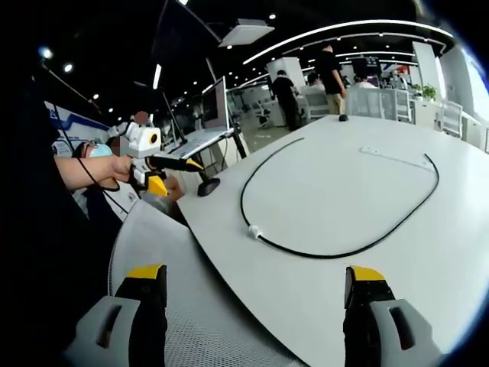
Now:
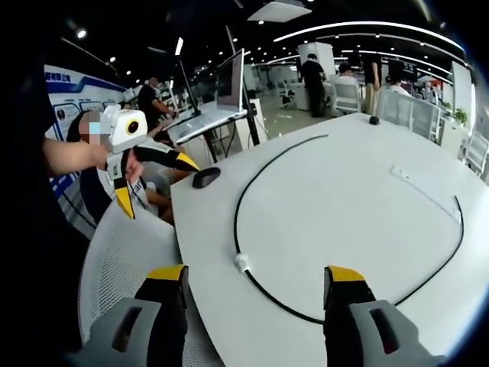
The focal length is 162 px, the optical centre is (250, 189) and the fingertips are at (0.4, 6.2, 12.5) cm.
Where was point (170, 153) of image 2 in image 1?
[180, 160]
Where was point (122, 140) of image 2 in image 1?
[145, 148]
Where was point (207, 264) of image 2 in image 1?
[225, 241]
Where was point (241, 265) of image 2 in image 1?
[254, 232]
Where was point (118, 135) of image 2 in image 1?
[143, 143]
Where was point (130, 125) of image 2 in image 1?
[152, 137]
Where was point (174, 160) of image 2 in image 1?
[184, 164]
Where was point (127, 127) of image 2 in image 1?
[150, 137]
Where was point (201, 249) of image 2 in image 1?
[217, 234]
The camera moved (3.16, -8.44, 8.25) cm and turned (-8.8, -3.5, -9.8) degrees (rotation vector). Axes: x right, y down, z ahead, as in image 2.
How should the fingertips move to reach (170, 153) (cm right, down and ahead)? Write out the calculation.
In image 1: (180, 160)
Lens distortion: too large to triangulate
Depth ≈ 26.8 cm
Right of the camera ≈ -14.8 cm
Down from the camera ≈ -6.8 cm
Offset = (right, down, depth) − fingertips = (-14.8, -6.8, 26.8) − (0.4, 6.2, 12.5) = (-15.2, -13.0, 14.3) cm
Between the fingers? no
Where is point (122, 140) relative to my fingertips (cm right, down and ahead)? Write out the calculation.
In image 1: (145, 148)
Lens distortion: too large to triangulate
Depth ≈ 18.3 cm
Right of the camera ≈ -19.8 cm
Down from the camera ≈ -7.7 cm
Offset = (right, down, depth) − fingertips = (-19.8, -7.7, 18.3) − (0.4, 6.2, 12.5) = (-20.2, -13.9, 5.8) cm
Between the fingers? no
